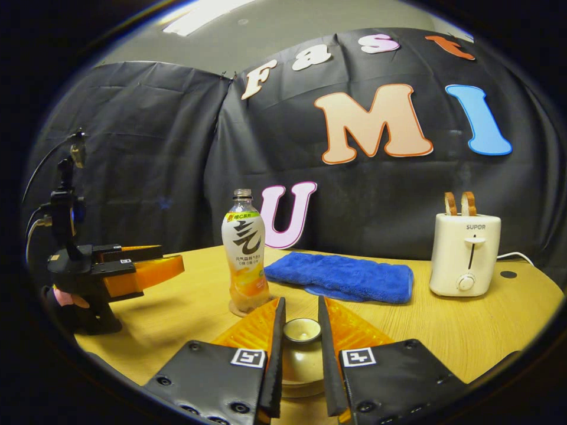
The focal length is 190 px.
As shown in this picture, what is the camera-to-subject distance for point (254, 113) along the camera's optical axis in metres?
0.97

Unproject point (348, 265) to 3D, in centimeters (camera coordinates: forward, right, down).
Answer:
(43.2, 15.9, 14.9)

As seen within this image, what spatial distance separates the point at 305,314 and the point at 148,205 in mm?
1043

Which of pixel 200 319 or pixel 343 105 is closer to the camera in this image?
pixel 200 319

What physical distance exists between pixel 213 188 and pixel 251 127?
18.69 inches

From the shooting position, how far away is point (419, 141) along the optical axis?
17.61 inches

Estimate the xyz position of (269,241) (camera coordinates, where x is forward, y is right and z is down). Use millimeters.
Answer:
(877, -66, 152)

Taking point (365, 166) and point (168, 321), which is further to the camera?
point (365, 166)

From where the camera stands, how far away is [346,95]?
22.30 inches

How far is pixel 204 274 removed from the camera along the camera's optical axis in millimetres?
475

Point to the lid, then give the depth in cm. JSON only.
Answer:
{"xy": [302, 329], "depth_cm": 10.7}

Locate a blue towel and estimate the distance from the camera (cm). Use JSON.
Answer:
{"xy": [342, 276], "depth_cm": 36.3}

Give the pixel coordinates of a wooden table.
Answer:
(457,337)

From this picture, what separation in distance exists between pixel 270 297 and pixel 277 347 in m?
0.30

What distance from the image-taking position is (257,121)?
96.3 centimetres

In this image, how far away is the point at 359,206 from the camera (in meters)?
0.64

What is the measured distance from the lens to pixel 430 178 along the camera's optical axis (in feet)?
1.48

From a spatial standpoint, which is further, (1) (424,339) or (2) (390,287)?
(2) (390,287)

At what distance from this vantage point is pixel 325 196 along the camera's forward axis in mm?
724

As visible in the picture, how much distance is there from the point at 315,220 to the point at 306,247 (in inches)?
5.52
